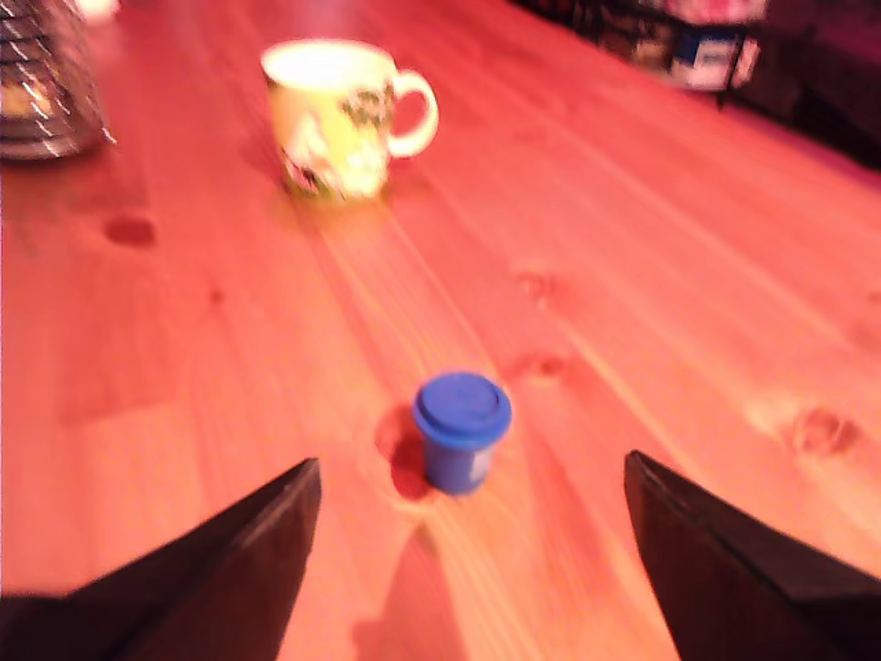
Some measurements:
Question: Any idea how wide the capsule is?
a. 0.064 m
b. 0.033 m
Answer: b.

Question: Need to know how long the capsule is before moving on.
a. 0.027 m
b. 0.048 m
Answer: b.

